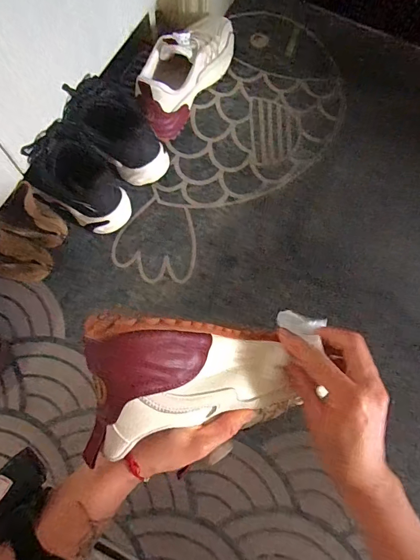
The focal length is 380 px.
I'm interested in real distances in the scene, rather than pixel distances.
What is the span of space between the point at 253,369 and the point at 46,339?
387mm

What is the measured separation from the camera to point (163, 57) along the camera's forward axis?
0.65 m

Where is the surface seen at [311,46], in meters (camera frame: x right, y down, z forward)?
(0.210, -0.484, 0.789)

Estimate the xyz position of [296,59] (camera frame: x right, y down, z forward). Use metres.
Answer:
(0.175, -0.449, 0.777)

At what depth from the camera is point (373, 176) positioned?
27.08 inches

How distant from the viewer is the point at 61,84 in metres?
0.54

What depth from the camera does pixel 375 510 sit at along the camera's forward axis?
0.30m

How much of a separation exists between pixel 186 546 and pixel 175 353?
382mm

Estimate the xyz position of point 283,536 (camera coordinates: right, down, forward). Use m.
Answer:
(0.102, 0.354, 0.527)

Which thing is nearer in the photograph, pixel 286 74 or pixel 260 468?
pixel 260 468

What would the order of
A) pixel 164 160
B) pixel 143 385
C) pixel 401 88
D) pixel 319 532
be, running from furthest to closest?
pixel 401 88 → pixel 164 160 → pixel 319 532 → pixel 143 385

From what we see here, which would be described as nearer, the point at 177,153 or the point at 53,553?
the point at 53,553

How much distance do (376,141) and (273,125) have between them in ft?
0.63

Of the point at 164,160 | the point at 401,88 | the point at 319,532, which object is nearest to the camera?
the point at 319,532

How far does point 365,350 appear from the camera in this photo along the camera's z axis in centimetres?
31.9

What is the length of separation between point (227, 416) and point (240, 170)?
475 mm

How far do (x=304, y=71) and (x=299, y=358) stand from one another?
66.0 centimetres

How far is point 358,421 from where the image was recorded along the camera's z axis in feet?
0.98

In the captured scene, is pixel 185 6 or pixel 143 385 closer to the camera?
pixel 143 385

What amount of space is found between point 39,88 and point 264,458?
59.5cm

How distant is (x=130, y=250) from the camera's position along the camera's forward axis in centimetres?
63.4

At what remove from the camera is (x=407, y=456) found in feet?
1.88

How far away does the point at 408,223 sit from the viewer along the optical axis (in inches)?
26.03
